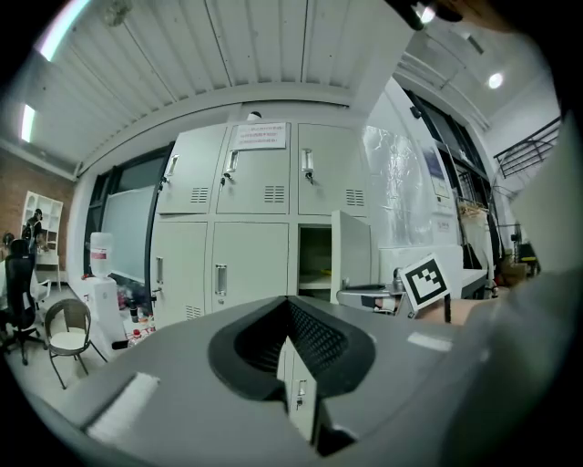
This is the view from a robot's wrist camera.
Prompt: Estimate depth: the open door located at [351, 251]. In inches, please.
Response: 12.5 inches

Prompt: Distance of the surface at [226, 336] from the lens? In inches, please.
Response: 2.1 inches

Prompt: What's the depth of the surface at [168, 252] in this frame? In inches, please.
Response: 16.9 inches

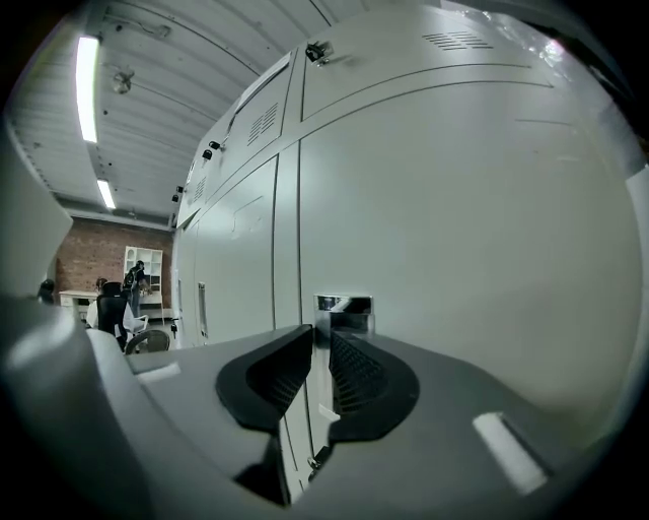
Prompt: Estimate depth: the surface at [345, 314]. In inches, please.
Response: 4.0 inches

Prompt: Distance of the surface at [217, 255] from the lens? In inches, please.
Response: 8.1 inches

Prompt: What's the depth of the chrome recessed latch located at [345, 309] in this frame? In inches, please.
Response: 4.1 inches

